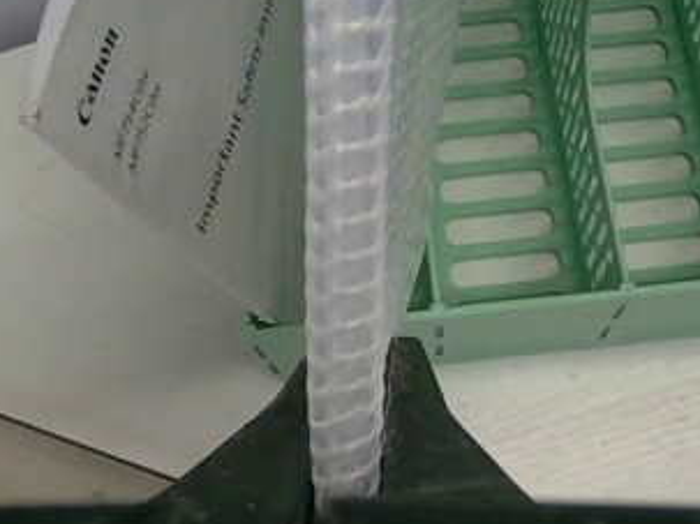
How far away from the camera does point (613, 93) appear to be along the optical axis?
49.6 centimetres

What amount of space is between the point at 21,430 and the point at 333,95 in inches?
17.10

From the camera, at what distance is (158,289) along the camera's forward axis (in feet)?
1.600

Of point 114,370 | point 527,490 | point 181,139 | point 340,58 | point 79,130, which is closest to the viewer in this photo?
point 340,58

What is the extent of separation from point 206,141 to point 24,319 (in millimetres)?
222

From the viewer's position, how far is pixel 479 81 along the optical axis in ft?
1.654

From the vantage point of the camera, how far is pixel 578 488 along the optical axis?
0.437 meters

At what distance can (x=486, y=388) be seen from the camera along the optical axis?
454mm

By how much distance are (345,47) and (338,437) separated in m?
0.040

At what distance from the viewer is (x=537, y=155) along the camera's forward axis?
0.487 m

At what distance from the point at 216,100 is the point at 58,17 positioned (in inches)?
3.23

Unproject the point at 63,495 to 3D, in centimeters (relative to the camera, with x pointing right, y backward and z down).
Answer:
(-14.0, -45.6, 11.5)

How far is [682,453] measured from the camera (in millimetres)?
434

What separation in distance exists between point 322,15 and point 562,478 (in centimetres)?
39.6

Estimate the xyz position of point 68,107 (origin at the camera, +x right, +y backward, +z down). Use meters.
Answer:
(-0.075, -0.247, -0.042)

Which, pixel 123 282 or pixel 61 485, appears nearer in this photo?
pixel 61 485

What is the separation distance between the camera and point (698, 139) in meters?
0.481

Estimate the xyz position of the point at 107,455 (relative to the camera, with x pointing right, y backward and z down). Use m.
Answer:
(-0.120, -0.462, 0.097)

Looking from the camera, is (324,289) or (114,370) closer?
(324,289)

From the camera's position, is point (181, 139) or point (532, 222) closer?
point (181, 139)

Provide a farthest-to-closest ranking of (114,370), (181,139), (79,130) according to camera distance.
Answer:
1. (114,370)
2. (181,139)
3. (79,130)

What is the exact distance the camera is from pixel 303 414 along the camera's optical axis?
10.7 centimetres

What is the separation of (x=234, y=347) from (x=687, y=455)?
9.17 inches
